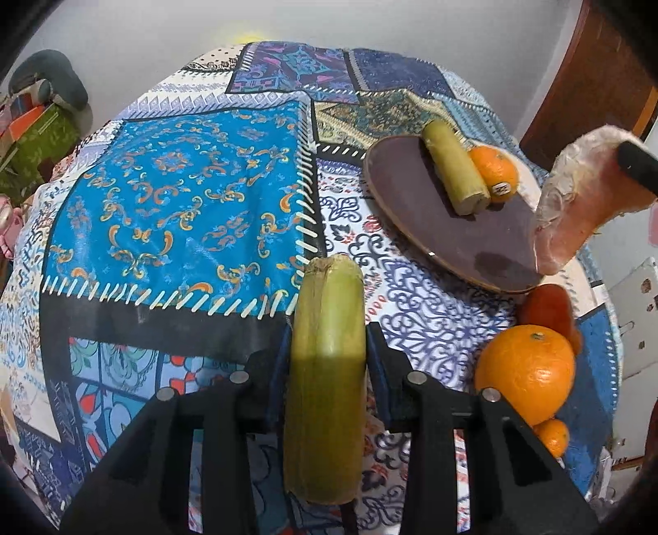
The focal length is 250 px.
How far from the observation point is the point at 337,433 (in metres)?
0.08

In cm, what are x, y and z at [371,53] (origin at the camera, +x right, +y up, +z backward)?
(9.3, 47.5, -41.4)

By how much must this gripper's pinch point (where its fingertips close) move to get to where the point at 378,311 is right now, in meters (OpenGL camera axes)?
(0.029, 0.008, -0.015)

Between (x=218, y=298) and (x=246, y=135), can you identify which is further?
(x=246, y=135)

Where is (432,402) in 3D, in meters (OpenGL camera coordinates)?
(0.031, -0.041, -0.064)

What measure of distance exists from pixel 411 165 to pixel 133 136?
318mm

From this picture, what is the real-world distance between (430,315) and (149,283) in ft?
0.58

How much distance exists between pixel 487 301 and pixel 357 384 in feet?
0.42

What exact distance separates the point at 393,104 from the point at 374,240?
270mm

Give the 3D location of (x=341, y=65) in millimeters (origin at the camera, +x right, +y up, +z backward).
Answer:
(23, 382, -373)

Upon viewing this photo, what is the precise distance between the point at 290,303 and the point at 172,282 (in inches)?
3.02

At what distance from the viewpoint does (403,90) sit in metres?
0.33

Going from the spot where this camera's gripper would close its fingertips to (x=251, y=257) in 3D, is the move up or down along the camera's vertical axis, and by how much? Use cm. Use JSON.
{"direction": "up", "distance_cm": 4.0}

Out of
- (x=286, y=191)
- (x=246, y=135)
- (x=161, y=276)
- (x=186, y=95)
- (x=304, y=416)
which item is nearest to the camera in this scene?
(x=304, y=416)

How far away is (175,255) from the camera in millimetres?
142

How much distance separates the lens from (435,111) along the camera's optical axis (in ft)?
1.06

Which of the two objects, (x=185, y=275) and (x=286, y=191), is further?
(x=286, y=191)

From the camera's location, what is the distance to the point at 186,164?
0.18 metres

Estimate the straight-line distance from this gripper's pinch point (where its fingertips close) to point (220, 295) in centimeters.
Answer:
6.8

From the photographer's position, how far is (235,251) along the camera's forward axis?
0.16 metres

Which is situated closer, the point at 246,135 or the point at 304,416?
the point at 304,416

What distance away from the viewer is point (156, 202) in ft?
0.48

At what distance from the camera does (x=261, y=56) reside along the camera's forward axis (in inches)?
11.85

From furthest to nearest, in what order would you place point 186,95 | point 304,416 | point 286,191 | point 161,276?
1. point 186,95
2. point 286,191
3. point 161,276
4. point 304,416

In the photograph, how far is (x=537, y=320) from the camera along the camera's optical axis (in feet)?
0.41

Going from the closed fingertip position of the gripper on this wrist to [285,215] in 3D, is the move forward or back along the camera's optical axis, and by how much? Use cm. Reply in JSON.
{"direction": "forward", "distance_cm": 2.9}

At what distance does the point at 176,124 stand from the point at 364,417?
0.32 meters
